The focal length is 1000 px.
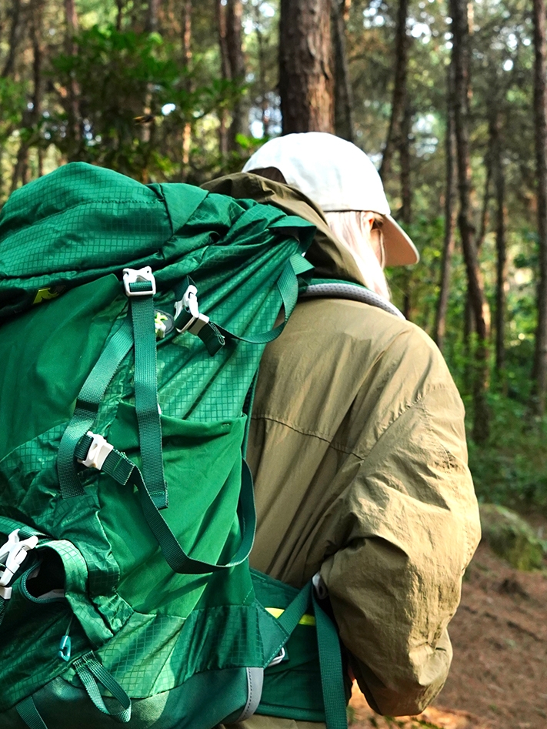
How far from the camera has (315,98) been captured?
5402 mm

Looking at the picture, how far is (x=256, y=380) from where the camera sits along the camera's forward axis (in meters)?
1.67

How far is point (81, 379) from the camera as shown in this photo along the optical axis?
1.41 meters

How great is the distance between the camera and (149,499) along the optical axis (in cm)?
133

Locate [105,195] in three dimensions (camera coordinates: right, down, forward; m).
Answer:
(-0.27, -0.27, 1.62)

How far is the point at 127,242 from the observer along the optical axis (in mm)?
1565

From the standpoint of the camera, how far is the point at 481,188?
110 ft

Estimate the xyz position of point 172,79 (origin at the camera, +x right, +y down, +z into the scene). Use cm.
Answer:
(-72, -202, 728)

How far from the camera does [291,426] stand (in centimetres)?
164

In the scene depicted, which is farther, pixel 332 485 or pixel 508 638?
pixel 508 638

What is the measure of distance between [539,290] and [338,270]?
14.9m

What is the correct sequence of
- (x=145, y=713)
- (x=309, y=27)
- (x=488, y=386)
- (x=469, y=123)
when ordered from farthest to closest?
(x=469, y=123) → (x=488, y=386) → (x=309, y=27) → (x=145, y=713)

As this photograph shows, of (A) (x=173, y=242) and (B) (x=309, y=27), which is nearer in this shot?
(A) (x=173, y=242)

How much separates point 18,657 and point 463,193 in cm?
1319

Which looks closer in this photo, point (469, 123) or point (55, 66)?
point (55, 66)

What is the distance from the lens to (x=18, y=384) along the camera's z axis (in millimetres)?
1464

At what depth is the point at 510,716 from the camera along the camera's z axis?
18.4 feet

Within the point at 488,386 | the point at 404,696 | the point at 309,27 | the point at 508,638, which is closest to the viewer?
the point at 404,696

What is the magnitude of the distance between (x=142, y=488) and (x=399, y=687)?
55 cm

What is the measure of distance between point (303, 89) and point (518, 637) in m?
4.20

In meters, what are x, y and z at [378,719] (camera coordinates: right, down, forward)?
(0.53, 1.77, 4.87)

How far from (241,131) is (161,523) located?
44.0ft

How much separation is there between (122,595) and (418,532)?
47 centimetres
